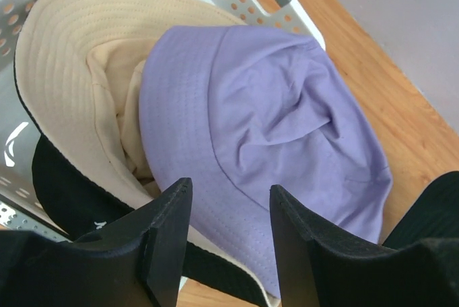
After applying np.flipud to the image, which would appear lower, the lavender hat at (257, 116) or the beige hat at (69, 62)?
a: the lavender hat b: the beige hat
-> b: the beige hat
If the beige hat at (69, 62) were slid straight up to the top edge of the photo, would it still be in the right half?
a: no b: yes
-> a: no
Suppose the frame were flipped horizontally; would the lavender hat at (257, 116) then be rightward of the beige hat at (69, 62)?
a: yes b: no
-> b: no
